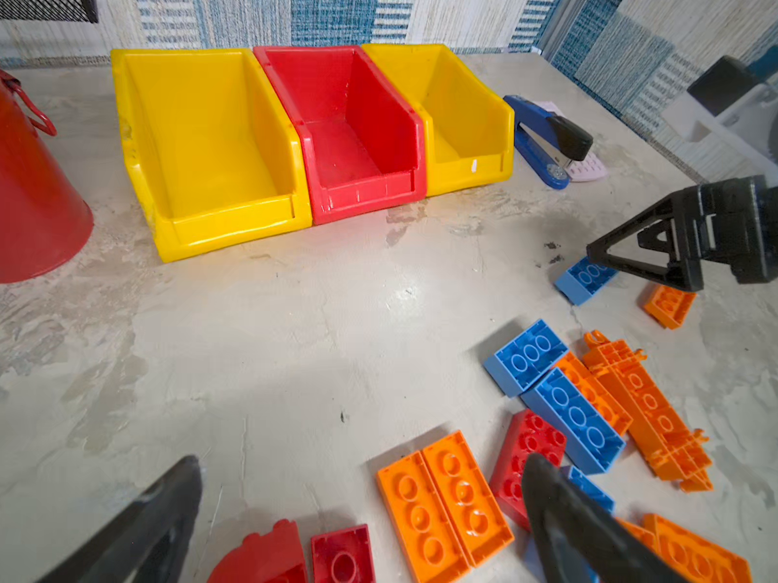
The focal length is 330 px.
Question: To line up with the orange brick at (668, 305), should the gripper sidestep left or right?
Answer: Right

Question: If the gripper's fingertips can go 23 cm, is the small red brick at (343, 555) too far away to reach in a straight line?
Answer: No

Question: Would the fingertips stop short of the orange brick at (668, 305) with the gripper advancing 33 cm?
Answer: No

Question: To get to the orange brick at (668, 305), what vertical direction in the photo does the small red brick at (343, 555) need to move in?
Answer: Up

